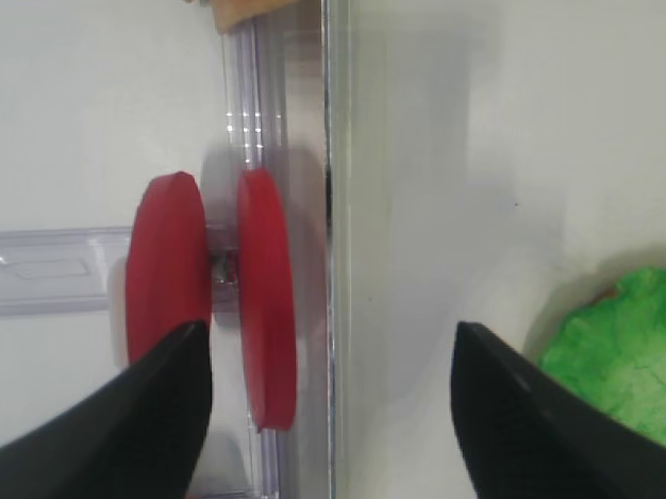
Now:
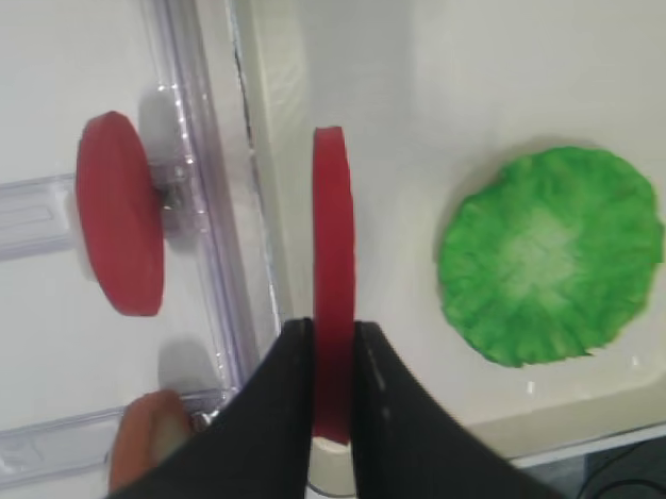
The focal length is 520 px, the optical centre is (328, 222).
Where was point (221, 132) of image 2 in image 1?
[292, 200]
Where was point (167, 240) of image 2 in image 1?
[214, 316]
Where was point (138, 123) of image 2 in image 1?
[201, 180]
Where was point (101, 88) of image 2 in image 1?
[166, 138]
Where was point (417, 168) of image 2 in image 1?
[513, 266]
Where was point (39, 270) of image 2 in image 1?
[64, 333]
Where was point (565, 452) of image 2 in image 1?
out of view
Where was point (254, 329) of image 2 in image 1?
[296, 430]
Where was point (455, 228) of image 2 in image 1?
[555, 345]
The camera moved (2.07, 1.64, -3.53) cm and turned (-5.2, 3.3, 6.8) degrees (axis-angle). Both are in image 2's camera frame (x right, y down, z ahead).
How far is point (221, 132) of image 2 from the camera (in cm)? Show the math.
In image 1: (292, 200)
Lens distortion: small
Corrected for the turn = (292, 200) rotated by (5.2, -3.3, -6.8) degrees = (256, 159)
Disparity in x = 256 - 221 = 35 px
Pixels from centre = 256 - 328 = -72 px
Depth = (focal length · move right - pixels from centre · move ahead) / disparity = (520 · 2.07 - (-72) · (-3.53)) / 35 = (1076.4 - 254.16) / 35 = 822.24 / 35 = 23.5 cm
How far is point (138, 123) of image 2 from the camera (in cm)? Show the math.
In image 1: (201, 180)
Lens distortion: small
Corrected for the turn = (201, 180) rotated by (5.2, -3.3, -6.8) degrees = (160, 149)
Disparity in y = 149 - 123 = 26 px
Pixels from centre = 149 - 222 = -73 px
Depth = (focal length · move down - pixels from centre · move ahead) / disparity = (520 · 1.64 - (-73) · (-3.53)) / 26 = (852.8 - 257.69) / 26 = 595.11 / 26 = 22.9 cm
